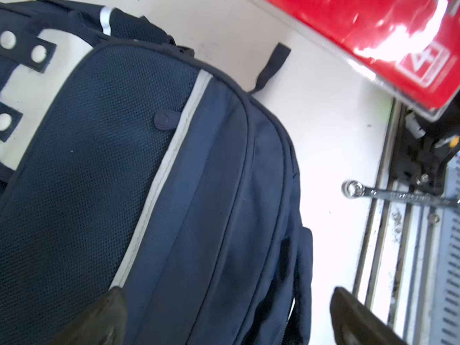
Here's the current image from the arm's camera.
Operator: Guess how far the bag seen at (127, 167) is from the lens.
(A) 9.8 cm (B) 21.8 cm (C) 14.7 cm
Robot: (C)
Operator: L/R offset to the bag seen at (127, 167) from the tips?
(A) right: 7.0 cm (B) left: 7.0 cm
Robot: (B)
Operator: Say whether I should move up or down, in my camera's view, to point at the bag seen at (127, 167).
(A) down (B) up
Robot: (B)
